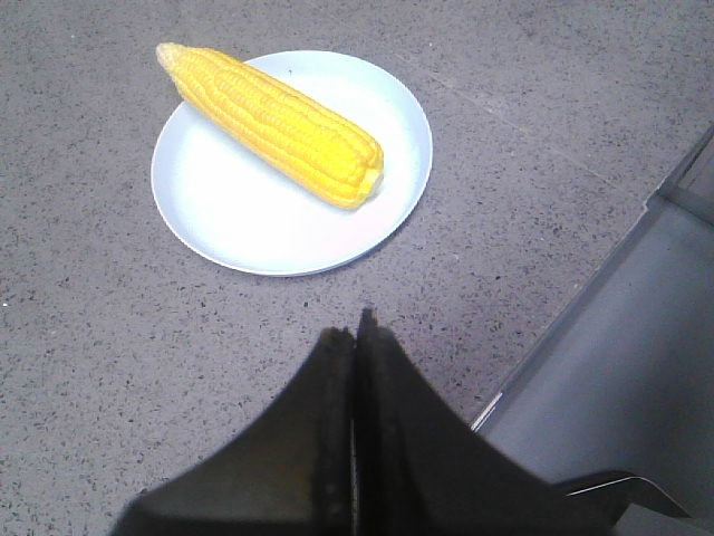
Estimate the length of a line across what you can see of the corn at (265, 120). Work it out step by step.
Real span ≈ 4.5 cm
Edge pixels: (248, 146), (288, 86)
Span in the image = sqrt((288 - 248)^2 + (146 - 86)^2) = 72 px
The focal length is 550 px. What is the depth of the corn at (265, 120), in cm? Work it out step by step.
Distance = focal length * real span / span in the image = 550 * 4.5 / 72 = 34.4 cm
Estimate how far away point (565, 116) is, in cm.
38.3
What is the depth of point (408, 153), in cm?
36.5
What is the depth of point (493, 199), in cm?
35.2
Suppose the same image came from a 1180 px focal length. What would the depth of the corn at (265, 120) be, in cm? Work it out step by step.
Distance = focal length * real span / span in the image = 1180 * 4.5 / 72 = 73.8 cm
